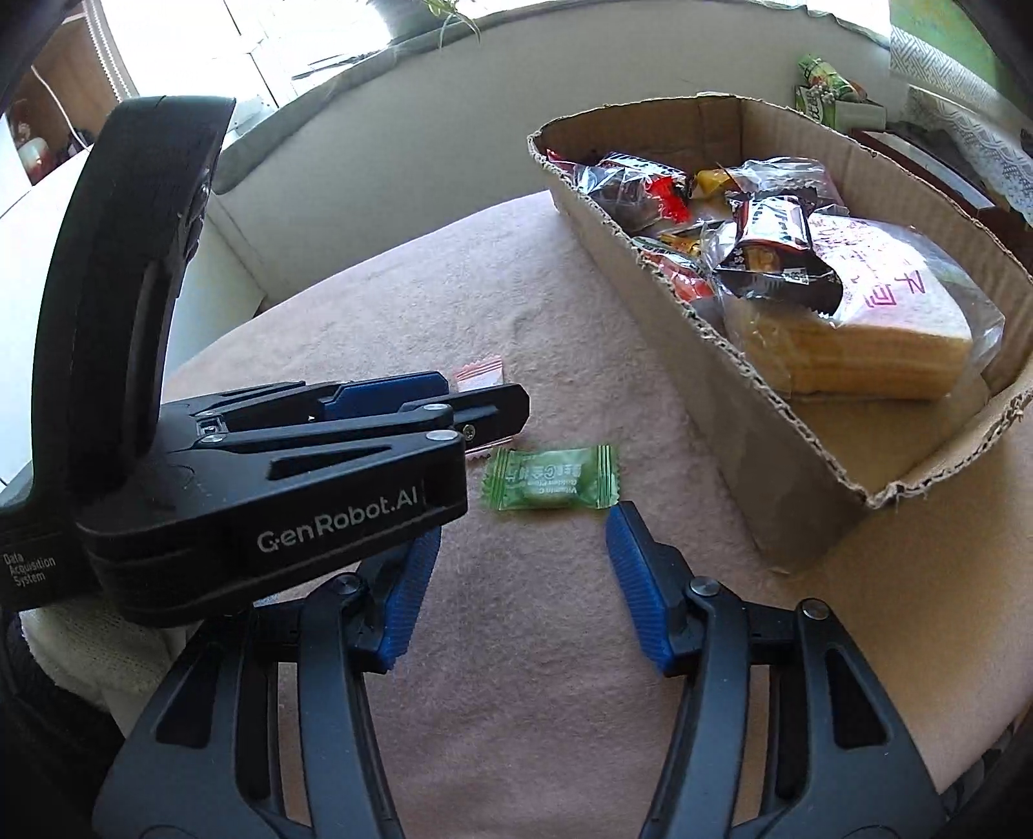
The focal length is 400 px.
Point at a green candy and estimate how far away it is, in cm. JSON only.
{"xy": [572, 476], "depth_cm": 13.3}
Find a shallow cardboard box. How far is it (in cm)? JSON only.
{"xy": [798, 499], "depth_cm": 6.6}
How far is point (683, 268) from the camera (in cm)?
13.8
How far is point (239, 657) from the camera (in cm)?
4.8
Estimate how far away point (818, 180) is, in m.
0.139
